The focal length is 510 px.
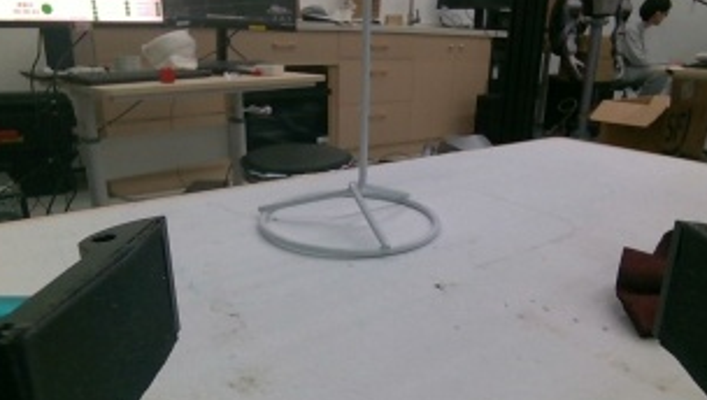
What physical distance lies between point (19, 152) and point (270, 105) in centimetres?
121.7

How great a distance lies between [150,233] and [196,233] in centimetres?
28.8

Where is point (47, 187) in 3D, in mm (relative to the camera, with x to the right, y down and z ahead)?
(-1485, -61, 2478)

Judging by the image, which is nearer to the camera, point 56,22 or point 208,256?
point 208,256

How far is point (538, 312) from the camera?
0.262 metres

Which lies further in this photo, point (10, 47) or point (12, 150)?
point (10, 47)

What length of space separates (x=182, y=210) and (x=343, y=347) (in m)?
0.228

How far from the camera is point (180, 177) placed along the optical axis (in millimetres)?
2552

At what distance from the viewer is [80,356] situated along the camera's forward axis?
62 millimetres

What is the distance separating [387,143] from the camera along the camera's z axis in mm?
3298

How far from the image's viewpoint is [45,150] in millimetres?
2417

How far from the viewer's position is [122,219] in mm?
390

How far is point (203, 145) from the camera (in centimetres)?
204.4

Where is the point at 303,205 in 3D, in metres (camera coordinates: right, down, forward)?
(-0.042, 0.005, 0.427)

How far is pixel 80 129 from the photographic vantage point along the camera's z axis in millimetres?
1693

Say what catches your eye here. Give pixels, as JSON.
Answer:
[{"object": "bow tie", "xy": [640, 282]}, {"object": "white wire stand", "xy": [352, 217]}]

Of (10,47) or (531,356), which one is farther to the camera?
(10,47)

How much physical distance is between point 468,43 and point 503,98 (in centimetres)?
202.4
